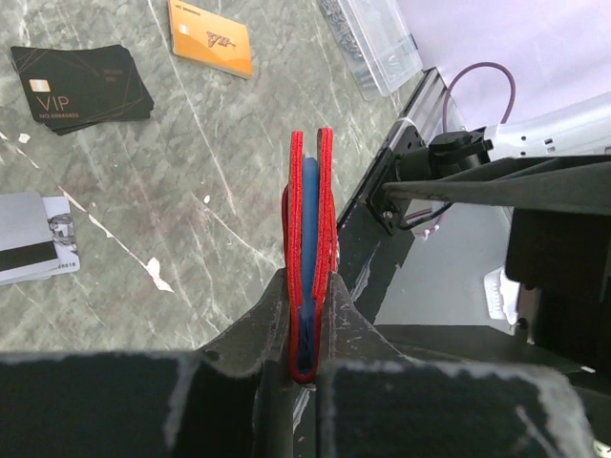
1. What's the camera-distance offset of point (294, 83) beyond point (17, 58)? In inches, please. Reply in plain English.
Depth difference is 7.7 inches.
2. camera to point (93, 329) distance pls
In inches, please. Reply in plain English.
About 12.0 inches from the camera.
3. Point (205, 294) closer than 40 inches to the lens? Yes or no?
Yes
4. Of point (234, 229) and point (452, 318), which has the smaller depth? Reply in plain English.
Point (234, 229) is in front.
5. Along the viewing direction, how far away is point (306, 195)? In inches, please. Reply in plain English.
About 4.8 inches from the camera.
